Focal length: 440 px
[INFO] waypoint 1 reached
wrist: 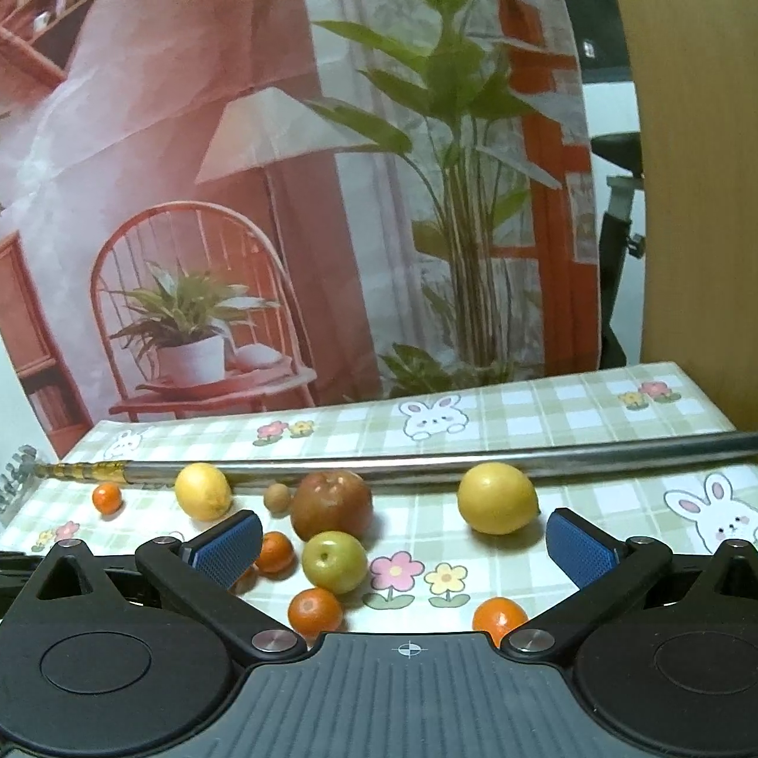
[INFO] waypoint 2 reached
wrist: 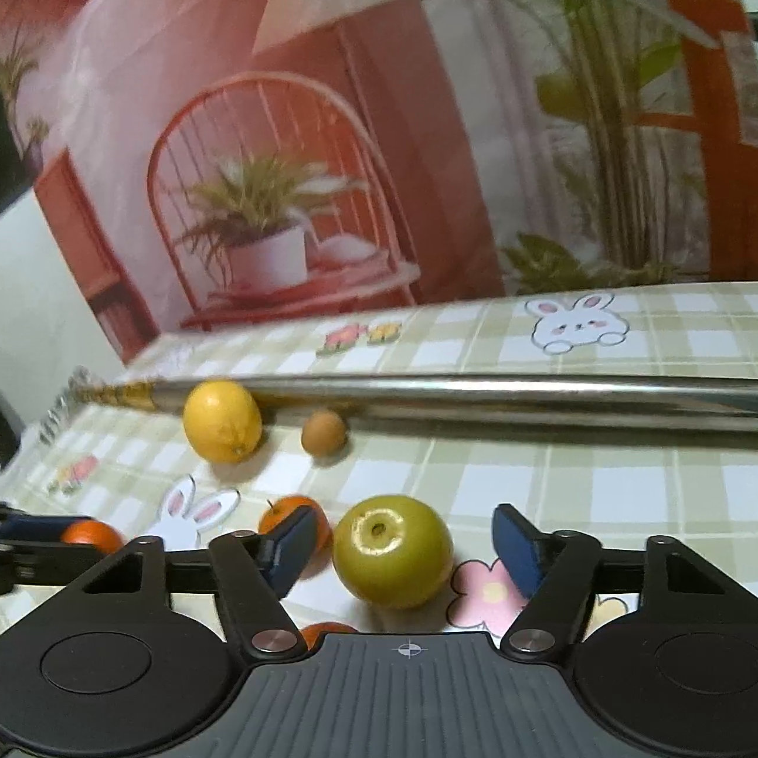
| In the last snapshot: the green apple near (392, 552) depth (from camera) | 149 millimeters. |
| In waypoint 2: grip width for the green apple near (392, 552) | 46 millimeters. |
